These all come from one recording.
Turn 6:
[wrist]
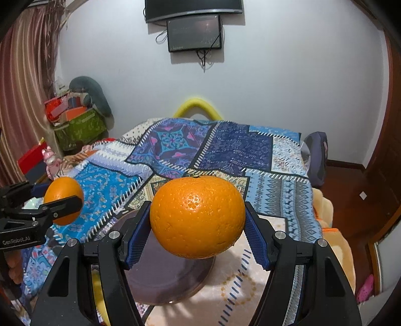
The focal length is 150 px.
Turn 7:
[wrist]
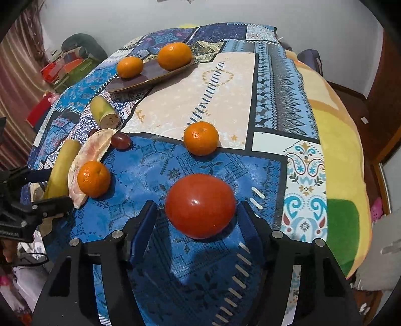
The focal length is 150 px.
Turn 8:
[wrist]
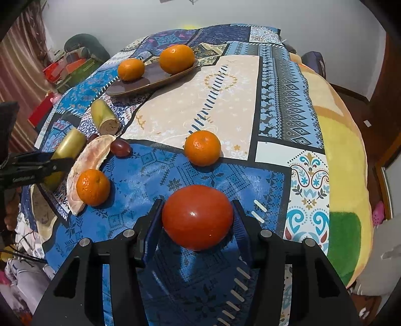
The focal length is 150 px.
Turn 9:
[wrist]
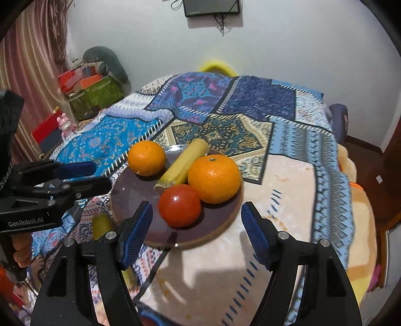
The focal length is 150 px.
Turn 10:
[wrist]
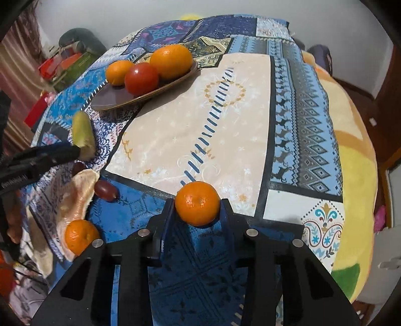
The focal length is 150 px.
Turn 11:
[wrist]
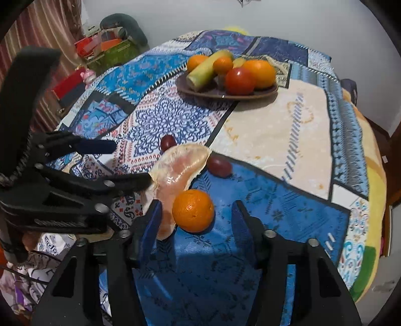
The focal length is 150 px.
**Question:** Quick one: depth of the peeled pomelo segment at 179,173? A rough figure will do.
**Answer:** 0.15m

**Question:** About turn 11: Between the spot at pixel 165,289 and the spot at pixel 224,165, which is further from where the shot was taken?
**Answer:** the spot at pixel 224,165

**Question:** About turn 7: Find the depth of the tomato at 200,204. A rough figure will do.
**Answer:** 0.09m

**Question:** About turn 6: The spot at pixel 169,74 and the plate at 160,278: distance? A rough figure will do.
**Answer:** 1.28m

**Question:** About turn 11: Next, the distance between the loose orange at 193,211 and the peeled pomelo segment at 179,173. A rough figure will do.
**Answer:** 0.05m

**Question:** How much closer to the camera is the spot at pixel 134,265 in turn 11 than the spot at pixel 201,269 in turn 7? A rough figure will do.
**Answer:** 0.04m

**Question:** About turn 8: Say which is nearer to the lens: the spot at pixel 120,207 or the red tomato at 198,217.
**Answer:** the red tomato at 198,217

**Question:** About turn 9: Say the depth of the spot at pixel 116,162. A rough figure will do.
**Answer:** 0.27m

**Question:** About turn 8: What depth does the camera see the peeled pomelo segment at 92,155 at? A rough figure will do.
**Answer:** 0.16m

